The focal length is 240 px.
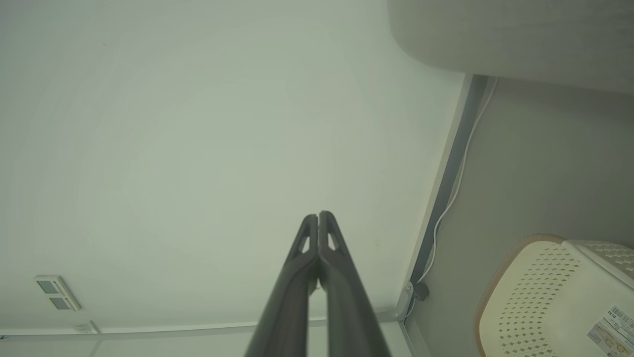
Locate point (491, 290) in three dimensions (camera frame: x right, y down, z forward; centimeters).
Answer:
(30.6, 16.2, 41.8)

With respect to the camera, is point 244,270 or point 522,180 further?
point 244,270

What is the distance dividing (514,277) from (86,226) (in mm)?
1038

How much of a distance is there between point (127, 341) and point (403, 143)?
1.223 metres

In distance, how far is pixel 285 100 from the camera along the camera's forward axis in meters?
0.608

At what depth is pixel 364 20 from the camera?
554 millimetres

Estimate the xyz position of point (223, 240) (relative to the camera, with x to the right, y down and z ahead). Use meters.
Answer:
(-0.293, 0.132, 0.764)

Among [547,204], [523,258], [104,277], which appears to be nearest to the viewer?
[523,258]

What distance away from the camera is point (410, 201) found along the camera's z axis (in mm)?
793

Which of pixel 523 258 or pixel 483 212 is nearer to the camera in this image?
pixel 523 258

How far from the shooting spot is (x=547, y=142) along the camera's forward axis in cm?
47.5

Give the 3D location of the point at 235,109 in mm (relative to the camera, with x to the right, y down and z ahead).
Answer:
(-202, -218, 602)

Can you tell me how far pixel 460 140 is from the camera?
2.322 ft

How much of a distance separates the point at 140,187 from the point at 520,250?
0.850 meters

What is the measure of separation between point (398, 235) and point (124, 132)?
2.796 feet

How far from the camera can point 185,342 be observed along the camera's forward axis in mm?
922

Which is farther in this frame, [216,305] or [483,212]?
[216,305]

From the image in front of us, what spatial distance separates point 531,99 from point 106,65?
927mm

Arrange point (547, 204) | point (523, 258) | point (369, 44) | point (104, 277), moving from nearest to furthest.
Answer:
point (523, 258), point (547, 204), point (369, 44), point (104, 277)

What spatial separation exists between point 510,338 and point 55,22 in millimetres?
1122

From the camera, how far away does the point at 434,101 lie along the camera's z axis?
25.99 inches

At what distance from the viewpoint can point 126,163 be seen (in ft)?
2.043

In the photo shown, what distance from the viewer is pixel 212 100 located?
585mm
